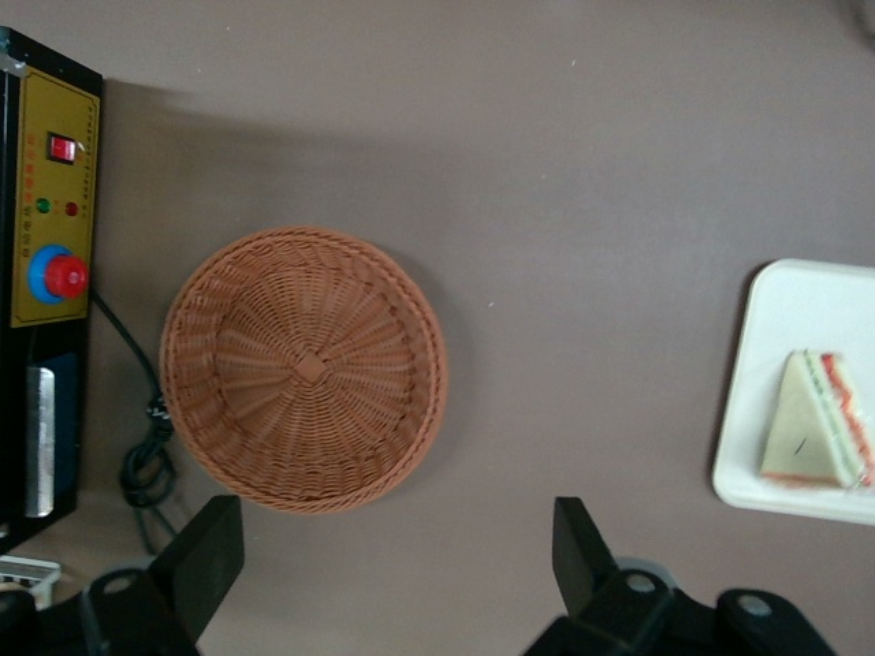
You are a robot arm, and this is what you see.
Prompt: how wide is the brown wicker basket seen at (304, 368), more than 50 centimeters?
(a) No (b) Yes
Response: a

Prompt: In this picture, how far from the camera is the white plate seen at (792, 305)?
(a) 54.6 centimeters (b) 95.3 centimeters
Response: a

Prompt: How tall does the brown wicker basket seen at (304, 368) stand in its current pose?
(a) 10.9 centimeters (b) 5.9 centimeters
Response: b

